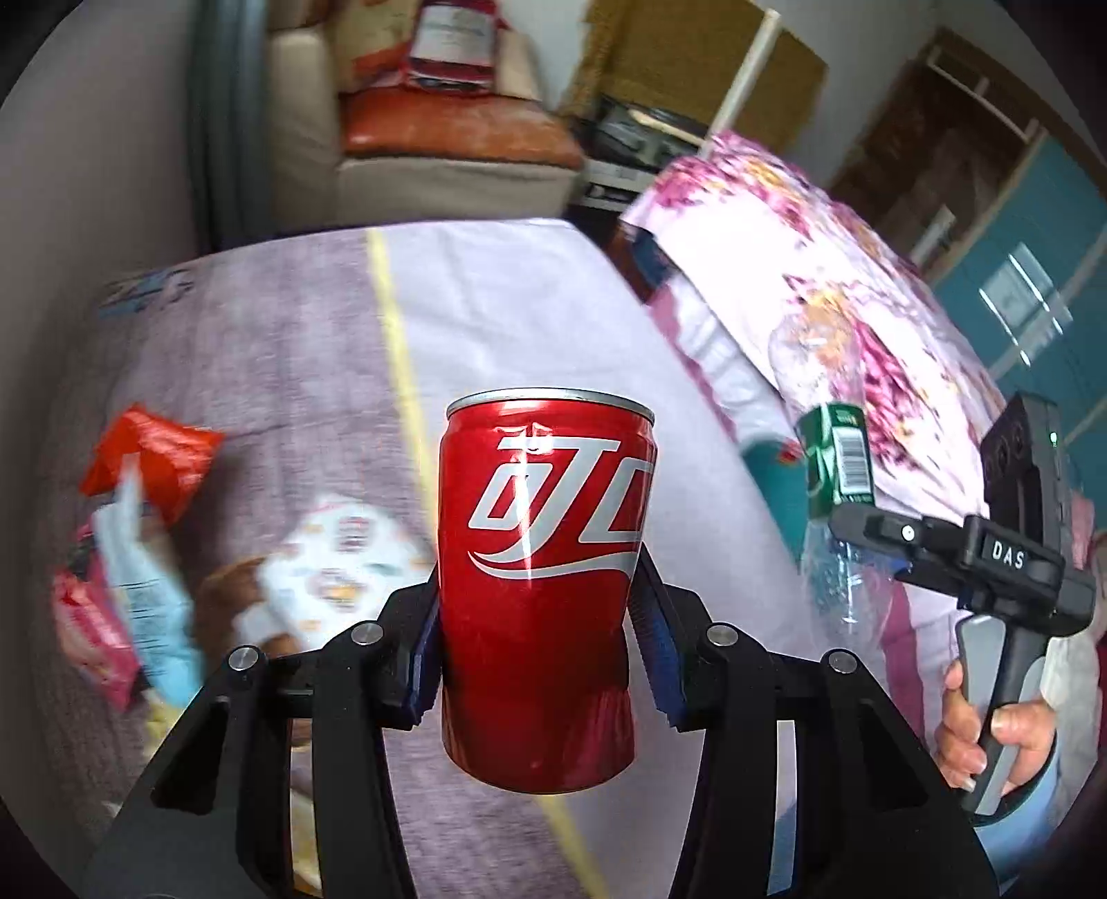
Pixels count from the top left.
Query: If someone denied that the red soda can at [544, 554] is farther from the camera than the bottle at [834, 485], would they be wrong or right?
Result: right
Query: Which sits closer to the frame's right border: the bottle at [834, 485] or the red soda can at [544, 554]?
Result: the bottle
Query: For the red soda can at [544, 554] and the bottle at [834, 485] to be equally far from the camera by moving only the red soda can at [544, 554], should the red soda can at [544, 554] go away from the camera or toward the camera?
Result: away from the camera
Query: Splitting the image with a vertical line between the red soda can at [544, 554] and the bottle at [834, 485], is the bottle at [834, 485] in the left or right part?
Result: right
